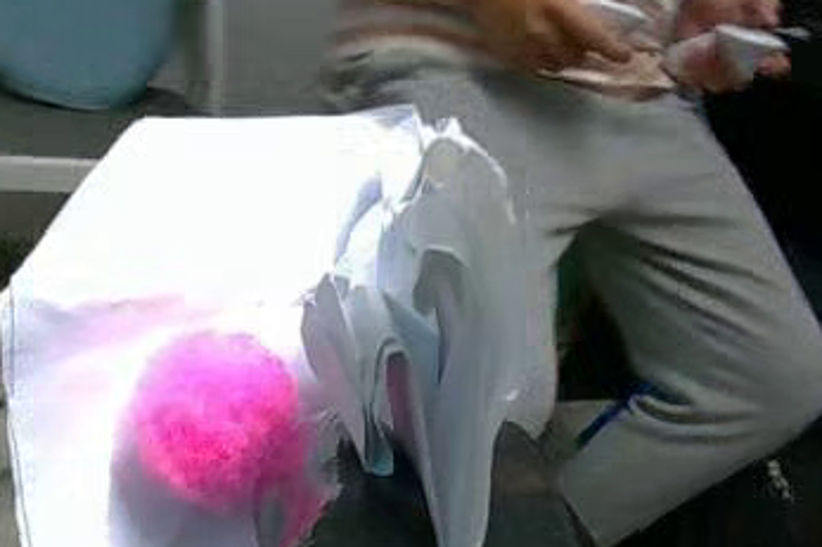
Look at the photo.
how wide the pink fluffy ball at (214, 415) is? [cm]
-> 2.2 cm
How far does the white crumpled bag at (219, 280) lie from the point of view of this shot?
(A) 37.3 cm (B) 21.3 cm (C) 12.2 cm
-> C
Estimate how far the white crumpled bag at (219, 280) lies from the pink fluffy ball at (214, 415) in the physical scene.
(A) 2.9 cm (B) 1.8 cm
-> B
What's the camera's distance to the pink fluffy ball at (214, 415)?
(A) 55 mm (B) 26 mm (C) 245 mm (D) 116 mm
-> D
